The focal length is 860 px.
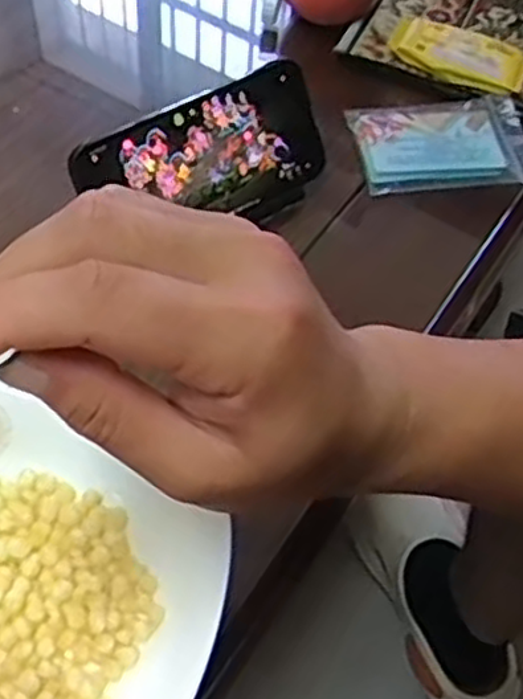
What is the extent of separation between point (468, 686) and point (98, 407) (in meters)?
0.736

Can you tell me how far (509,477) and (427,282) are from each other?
317 mm

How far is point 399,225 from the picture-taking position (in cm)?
58.8

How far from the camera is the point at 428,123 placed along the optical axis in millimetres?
600

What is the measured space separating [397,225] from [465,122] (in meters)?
0.092

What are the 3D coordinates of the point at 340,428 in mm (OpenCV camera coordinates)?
(23, 23, 252)

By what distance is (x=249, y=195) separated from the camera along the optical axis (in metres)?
0.534

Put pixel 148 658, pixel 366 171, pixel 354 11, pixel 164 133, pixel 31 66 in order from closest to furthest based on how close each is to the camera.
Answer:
pixel 148 658 < pixel 164 133 < pixel 366 171 < pixel 354 11 < pixel 31 66

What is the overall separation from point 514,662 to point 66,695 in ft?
1.988

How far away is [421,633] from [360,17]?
582mm

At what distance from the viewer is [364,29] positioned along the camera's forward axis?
2.128ft

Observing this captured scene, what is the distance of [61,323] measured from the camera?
0.213 meters

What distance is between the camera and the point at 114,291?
8.38 inches

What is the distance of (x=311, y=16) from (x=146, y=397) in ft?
1.683

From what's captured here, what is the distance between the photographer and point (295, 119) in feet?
1.785

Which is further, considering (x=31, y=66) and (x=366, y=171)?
(x=31, y=66)

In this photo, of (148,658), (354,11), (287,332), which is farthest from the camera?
(354,11)

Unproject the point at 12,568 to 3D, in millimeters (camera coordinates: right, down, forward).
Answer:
(-112, 98, 390)

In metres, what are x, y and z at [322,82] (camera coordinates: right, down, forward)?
(0.045, -0.199, 0.636)

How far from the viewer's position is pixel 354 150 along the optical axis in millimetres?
584

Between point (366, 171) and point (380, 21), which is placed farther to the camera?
point (380, 21)

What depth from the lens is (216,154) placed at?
513mm

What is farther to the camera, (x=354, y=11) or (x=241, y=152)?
(x=354, y=11)
